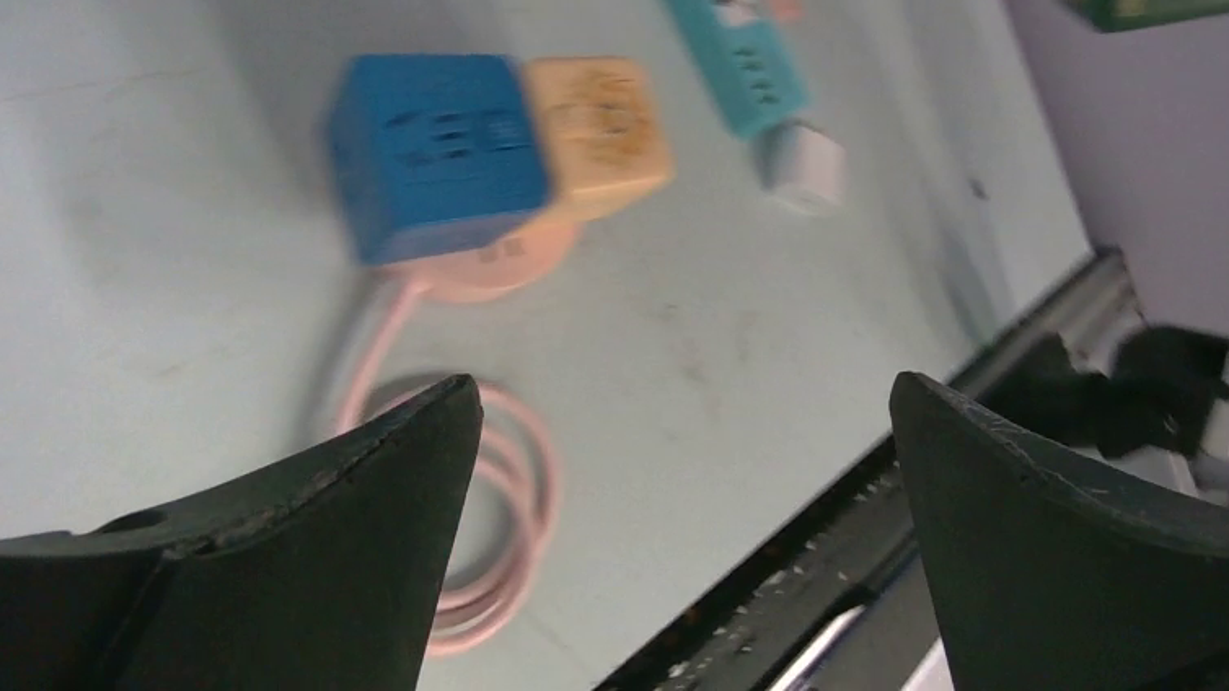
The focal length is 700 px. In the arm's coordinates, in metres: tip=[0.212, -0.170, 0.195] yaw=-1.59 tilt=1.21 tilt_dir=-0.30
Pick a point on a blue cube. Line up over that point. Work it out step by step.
Blue cube: at (432, 154)
Spot straight below the gripper: (425, 428)
Offset right in the picture ≈ -0.031 m
Offset up in the picture ≈ 0.085 m
Picture right, in the arm's axes = (cos(yaw), sin(yaw)) = (cos(-1.59), sin(-1.59)) = (-0.019, -1.000)
Picture up, in the arm's axes = (-sin(yaw), cos(yaw)) = (1.000, -0.019)
Move = offset right × picture right + offset up × picture up = -0.031 × (-0.019, -1.000) + 0.085 × (1.000, -0.019) = (0.086, 0.029) m
New position = tip + move = (0.212, -0.170) + (0.086, 0.029) = (0.298, -0.141) m
Distance to move = √(0.086² + 0.029²) = 0.091 m
Lined up to begin with (within 0.02 m)? 0.091 ≥ 0.02, so no
